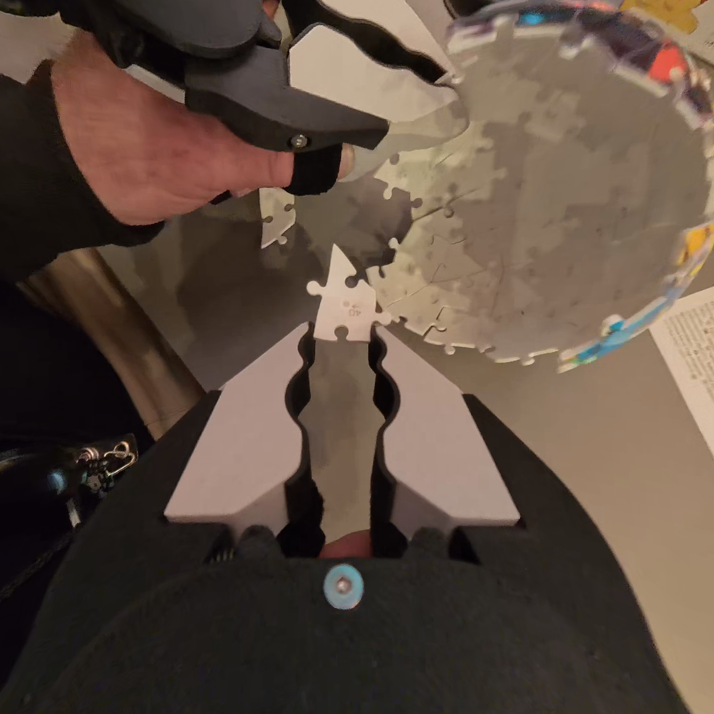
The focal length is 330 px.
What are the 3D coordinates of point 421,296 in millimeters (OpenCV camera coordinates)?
(37, -36, 198)

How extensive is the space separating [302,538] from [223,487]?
0.482 feet

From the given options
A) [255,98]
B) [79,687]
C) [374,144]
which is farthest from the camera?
[374,144]

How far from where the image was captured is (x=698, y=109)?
0.309ft

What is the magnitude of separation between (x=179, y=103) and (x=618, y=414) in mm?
253

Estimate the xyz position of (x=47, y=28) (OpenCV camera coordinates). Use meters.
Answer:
(-0.229, -0.243, 0.235)

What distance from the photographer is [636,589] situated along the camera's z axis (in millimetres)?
180

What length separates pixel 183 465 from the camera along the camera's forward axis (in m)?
0.07

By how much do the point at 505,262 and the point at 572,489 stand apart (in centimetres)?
12.9

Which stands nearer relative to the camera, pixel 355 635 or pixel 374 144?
pixel 355 635

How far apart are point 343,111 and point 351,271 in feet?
0.18

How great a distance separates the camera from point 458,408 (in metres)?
0.09

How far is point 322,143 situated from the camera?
0.405 ft

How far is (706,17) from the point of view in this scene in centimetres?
18.8

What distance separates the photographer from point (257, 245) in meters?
0.21

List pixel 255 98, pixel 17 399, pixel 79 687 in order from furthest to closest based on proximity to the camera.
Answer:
pixel 17 399
pixel 255 98
pixel 79 687

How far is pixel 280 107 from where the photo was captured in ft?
0.36

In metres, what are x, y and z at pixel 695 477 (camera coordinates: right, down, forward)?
(0.178, 0.063, 0.184)

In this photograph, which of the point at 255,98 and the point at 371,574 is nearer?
the point at 371,574

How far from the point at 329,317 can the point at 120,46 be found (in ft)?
0.33

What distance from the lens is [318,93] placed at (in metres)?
0.12

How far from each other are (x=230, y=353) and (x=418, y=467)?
165 mm

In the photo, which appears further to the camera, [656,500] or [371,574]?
[656,500]
